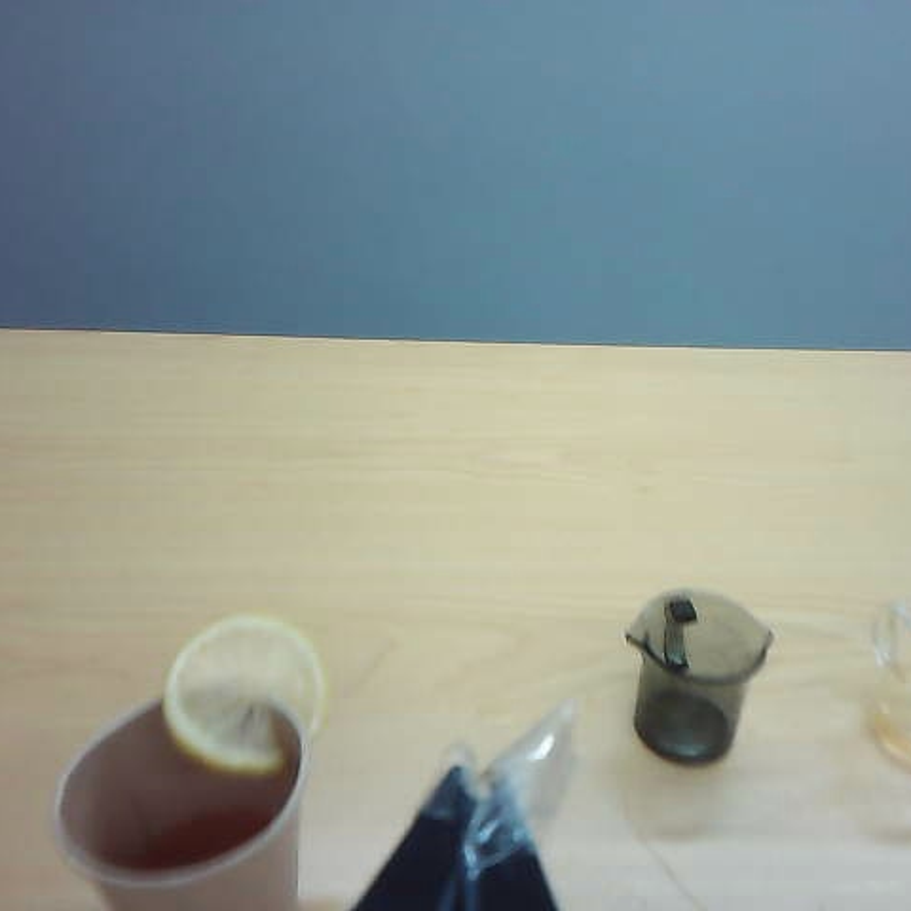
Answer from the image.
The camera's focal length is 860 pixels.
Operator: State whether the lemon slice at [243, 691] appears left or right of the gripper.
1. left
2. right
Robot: 1
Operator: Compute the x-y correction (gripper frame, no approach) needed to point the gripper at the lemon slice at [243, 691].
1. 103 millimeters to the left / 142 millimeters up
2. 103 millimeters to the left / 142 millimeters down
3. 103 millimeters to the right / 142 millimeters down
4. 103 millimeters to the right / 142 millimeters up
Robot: 2
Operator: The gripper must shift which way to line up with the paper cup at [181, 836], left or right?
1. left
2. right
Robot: 1
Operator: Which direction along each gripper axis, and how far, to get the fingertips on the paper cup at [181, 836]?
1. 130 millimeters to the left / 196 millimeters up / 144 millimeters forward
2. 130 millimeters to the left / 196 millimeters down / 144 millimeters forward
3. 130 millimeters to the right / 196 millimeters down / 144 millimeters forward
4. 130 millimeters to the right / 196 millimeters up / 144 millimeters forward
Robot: 2
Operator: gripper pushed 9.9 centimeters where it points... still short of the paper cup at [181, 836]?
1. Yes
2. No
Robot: 1
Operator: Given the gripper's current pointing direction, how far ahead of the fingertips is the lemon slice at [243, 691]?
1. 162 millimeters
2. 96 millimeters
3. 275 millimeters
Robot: 1
